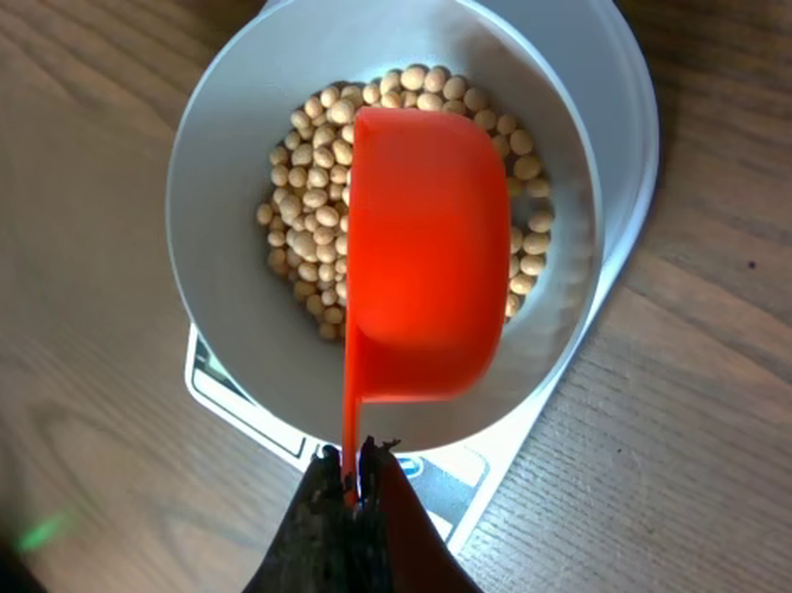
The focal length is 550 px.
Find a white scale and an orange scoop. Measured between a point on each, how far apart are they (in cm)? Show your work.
White scale: at (455, 472), depth ≈ 21.0 cm
Orange scoop: at (430, 201), depth ≈ 10.2 cm
Offset across the image ≈ 8.9 cm
Depth offset = 21.0 − 10.2 = 10.8 cm
Distance = √(offset across the image² + depth offset²) = √(8.9² + 10.8²) = 14.0 cm
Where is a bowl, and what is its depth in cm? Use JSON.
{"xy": [314, 42], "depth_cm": 14.8}
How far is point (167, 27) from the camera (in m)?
0.251
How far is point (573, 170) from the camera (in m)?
0.132
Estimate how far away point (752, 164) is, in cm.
16.3
